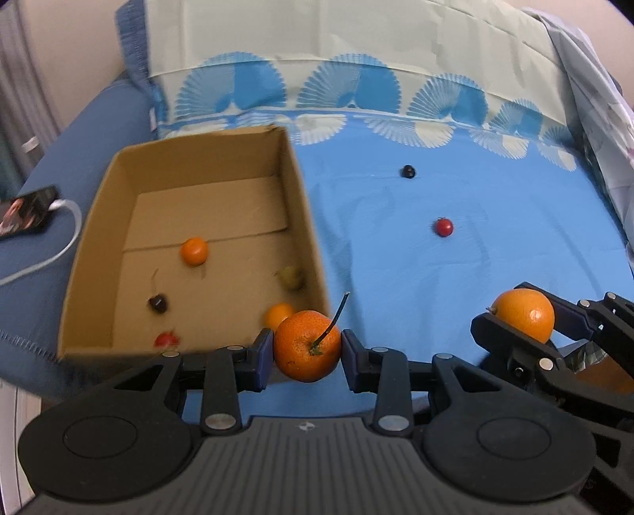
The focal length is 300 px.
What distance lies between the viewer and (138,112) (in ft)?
1.599

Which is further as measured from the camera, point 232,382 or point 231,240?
point 231,240

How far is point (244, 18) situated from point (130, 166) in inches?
16.07

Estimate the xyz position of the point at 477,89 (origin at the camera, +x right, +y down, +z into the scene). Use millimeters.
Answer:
(474, -493, 620)

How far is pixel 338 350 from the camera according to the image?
5.25 inches

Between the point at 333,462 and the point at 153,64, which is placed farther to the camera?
the point at 153,64

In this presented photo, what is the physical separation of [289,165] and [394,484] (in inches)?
15.84

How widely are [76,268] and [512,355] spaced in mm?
390

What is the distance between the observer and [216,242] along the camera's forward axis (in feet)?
1.351

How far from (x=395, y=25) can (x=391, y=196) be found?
0.447 metres

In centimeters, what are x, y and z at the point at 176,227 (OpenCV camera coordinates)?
(-20.4, -5.6, 42.0)

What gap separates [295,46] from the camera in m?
0.529

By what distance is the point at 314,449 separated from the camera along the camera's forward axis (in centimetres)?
4.9

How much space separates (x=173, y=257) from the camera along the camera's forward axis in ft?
1.289

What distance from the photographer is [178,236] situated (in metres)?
0.412

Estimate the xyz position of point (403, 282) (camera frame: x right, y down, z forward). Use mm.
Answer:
(139, 26, 417)

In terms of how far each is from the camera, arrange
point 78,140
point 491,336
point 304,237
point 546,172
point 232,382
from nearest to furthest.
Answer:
point 232,382
point 491,336
point 304,237
point 78,140
point 546,172

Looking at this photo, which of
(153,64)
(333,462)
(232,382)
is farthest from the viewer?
(153,64)

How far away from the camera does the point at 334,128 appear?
2.026ft

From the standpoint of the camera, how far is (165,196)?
1.489ft

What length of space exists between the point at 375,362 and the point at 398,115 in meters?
0.741

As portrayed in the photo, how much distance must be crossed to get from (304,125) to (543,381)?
65.5 centimetres
